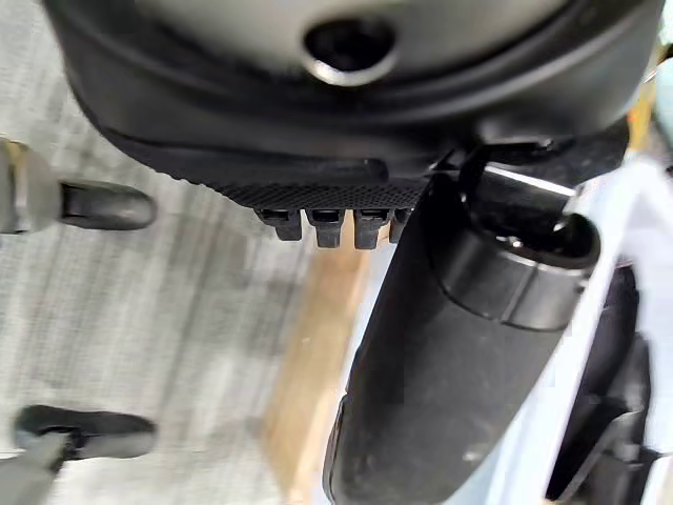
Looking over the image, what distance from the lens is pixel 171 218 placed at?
52.9cm

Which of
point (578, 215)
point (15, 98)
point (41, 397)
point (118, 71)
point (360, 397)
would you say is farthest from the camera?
point (41, 397)

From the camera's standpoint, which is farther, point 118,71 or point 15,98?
point 15,98

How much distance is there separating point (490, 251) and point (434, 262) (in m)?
0.01

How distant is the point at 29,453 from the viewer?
0.45 metres

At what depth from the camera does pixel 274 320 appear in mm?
633

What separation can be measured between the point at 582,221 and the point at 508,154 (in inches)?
0.99

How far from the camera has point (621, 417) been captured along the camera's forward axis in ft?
1.34

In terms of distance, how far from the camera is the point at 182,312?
0.56 metres

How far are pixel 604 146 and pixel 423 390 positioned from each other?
69 millimetres

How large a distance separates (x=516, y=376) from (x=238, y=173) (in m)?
0.08

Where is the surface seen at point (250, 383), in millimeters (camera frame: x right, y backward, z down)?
(-207, -632, 236)

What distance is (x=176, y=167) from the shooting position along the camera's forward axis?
67mm

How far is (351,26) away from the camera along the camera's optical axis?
0.04m

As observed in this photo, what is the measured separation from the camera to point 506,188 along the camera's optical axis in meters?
0.06

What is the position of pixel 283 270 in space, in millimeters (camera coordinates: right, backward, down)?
(-140, -624, 13)

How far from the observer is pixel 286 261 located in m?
0.62

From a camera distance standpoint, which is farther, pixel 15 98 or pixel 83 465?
pixel 83 465

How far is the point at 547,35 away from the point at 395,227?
11.7 cm

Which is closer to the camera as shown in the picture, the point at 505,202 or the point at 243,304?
the point at 505,202

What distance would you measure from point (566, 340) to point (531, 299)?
0.683 feet

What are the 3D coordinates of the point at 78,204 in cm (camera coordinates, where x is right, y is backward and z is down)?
(-39.4, -45.1, -8.5)

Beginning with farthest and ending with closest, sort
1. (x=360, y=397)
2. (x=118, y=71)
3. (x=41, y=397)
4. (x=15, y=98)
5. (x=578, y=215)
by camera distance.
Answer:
(x=41, y=397) > (x=15, y=98) > (x=360, y=397) > (x=578, y=215) > (x=118, y=71)
